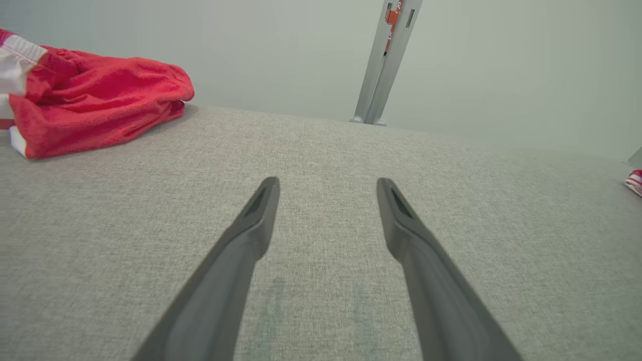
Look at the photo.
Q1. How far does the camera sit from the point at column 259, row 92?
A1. 23.7in

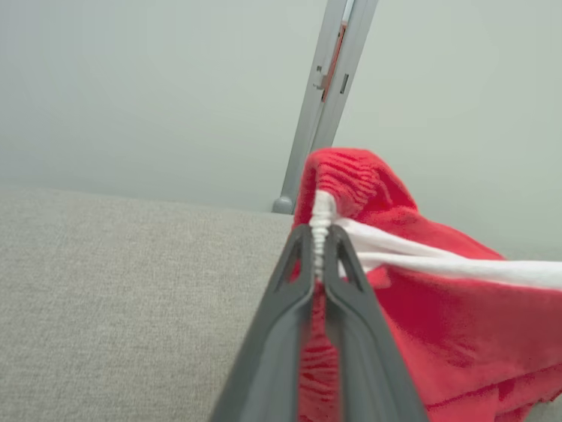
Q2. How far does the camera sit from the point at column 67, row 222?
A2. 13.4in

